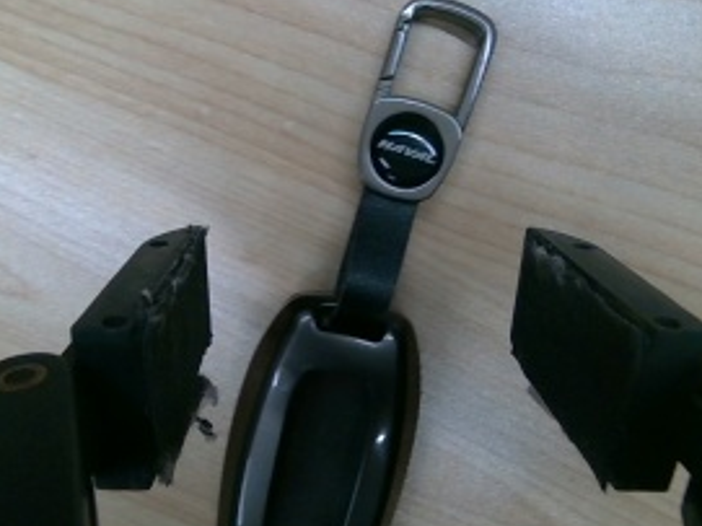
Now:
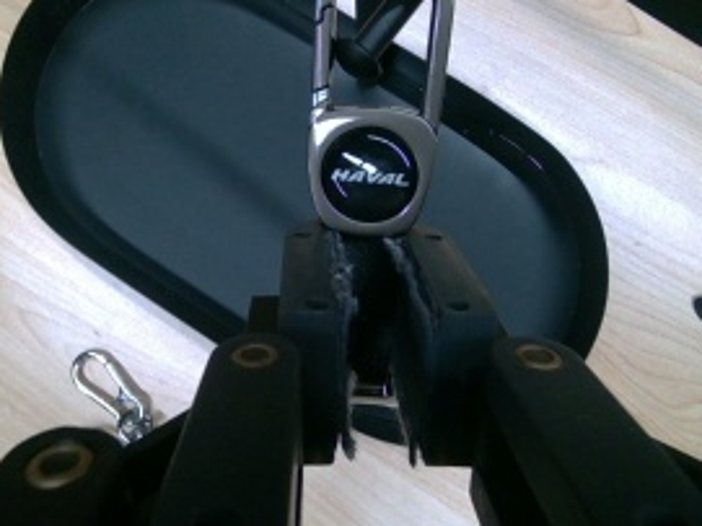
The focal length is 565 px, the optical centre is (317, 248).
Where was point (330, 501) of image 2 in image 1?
out of view
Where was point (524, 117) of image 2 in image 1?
out of view
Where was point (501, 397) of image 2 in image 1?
on the gripper
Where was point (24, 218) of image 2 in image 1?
out of view
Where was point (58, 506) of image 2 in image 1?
on the gripper
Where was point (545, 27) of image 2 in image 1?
out of view
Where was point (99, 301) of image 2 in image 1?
out of view
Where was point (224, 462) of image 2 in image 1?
on the gripper
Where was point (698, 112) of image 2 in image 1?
out of view
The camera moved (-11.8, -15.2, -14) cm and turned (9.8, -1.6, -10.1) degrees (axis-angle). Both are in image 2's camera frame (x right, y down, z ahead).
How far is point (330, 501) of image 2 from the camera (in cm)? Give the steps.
Match in image 1: out of view, so can't triangulate
Estimated depth ≈ 28.1 cm
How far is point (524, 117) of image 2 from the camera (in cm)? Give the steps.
Match in image 1: out of view, so can't triangulate
Estimated depth ≈ 27.1 cm
